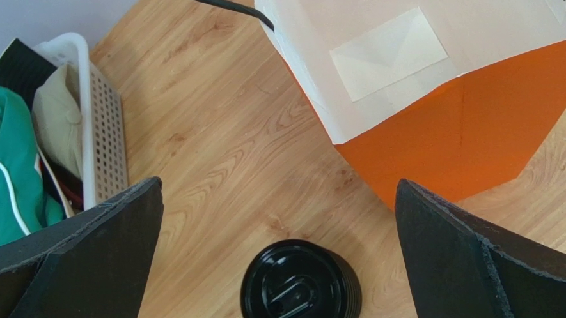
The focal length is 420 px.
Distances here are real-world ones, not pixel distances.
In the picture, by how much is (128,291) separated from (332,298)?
24.5cm

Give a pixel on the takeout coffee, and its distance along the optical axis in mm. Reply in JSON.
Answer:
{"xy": [301, 298], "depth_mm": 350}

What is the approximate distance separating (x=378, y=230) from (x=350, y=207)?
0.036m

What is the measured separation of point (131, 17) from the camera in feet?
2.021

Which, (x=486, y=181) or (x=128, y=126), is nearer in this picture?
(x=486, y=181)

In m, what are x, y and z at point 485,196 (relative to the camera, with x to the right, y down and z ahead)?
(0.185, 0.035, 0.382)

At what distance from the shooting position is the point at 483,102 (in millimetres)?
179

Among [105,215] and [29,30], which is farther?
[29,30]

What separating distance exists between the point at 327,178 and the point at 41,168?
290mm

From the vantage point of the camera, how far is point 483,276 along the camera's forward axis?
86mm

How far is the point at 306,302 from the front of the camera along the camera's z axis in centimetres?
34.8

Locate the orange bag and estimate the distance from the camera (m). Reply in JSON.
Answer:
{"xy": [460, 126], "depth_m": 0.198}

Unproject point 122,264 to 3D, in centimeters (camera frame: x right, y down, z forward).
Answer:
(-4.3, 2.8, 11.2)

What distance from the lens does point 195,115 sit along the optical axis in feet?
1.731

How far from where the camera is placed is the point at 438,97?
15.9 centimetres

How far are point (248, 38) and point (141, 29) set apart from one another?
18.7 cm

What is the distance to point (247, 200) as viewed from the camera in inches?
18.57

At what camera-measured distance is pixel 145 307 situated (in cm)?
48.9

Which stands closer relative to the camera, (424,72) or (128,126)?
(424,72)
